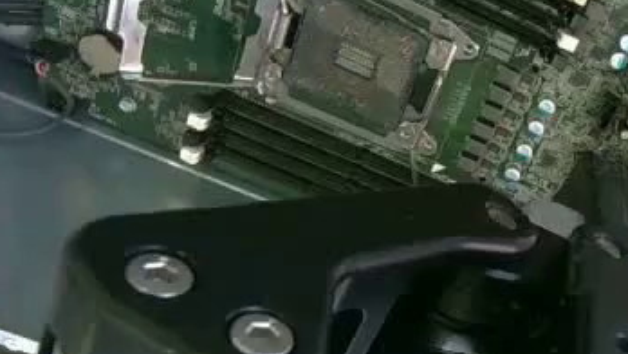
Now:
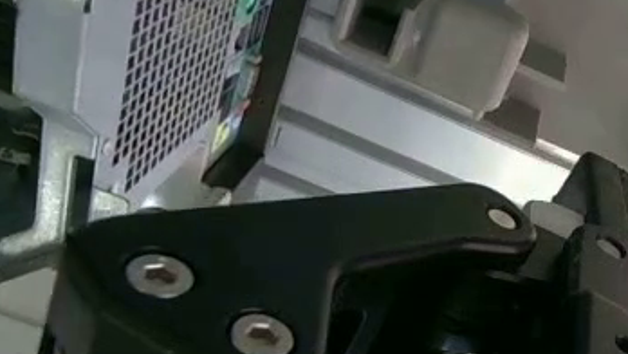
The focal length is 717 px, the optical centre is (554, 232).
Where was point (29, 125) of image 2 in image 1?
hidden
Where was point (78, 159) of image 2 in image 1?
out of view
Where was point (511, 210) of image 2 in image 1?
on the gripper
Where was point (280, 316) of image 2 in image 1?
on the gripper
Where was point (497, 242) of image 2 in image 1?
on the gripper
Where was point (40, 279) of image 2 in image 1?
out of view
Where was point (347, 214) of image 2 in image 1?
on the gripper
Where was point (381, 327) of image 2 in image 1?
on the gripper
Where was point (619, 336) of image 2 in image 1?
on the gripper
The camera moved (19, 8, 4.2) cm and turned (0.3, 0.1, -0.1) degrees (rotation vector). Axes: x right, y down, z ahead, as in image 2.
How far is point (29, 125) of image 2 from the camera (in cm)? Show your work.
Match in image 1: hidden, so can't triangulate
Depth by eye: about 34.9 cm
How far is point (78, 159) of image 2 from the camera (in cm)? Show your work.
Match in image 1: out of view, so can't triangulate
Depth by eye: about 22.3 cm
